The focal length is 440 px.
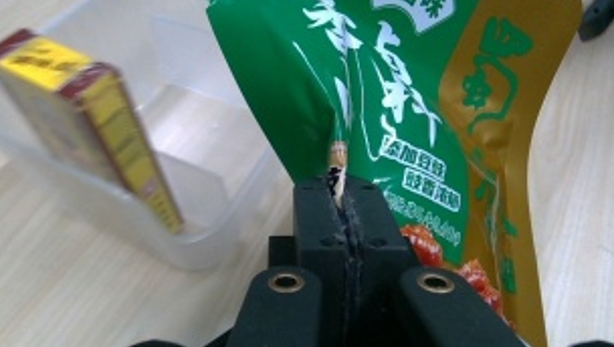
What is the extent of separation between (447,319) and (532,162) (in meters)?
0.280

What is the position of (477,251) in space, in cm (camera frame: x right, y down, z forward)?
(5.9, 2.7, 15.3)

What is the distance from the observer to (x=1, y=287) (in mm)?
245

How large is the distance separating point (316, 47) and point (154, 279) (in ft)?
0.596

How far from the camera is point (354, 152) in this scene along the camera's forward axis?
5.13 inches

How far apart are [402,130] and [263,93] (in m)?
0.047

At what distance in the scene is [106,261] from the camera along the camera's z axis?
0.257 m

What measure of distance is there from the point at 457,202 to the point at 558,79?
0.273 metres

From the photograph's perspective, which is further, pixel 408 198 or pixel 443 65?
pixel 443 65

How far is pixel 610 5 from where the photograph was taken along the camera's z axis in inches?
10.58

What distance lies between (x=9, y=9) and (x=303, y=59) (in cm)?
44.0

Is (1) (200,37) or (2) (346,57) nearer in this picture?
(2) (346,57)

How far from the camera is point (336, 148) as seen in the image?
0.392 ft

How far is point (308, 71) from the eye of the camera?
122mm

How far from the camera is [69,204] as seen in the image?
257mm

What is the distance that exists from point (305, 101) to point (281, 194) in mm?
166

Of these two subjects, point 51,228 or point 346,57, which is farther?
point 51,228

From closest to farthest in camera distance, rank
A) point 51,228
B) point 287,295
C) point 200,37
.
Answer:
point 287,295 → point 51,228 → point 200,37

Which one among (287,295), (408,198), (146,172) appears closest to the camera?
(287,295)

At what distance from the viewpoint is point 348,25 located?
0.489ft

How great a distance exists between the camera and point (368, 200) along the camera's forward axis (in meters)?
0.097

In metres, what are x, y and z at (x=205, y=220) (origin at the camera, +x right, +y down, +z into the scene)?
(-0.063, 0.029, 0.268)

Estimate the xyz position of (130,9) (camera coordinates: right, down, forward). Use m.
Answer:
(-0.123, -0.114, 0.301)
